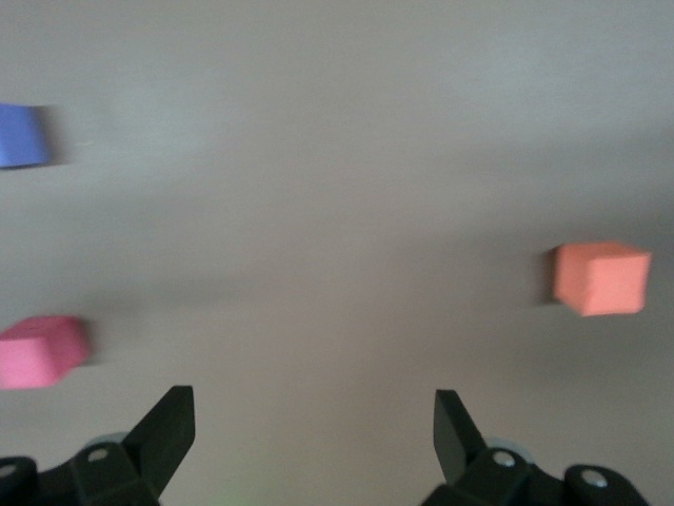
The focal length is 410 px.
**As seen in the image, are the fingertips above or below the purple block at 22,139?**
below

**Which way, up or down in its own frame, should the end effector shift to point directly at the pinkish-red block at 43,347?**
down

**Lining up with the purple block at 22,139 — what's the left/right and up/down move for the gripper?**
left by 31.6 cm, then up by 16.0 cm

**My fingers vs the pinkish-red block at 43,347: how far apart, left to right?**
left by 31.5 cm

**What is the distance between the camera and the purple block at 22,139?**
41.5 cm

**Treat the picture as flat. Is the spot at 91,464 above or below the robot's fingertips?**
below

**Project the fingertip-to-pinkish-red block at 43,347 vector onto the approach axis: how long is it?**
27.3 cm

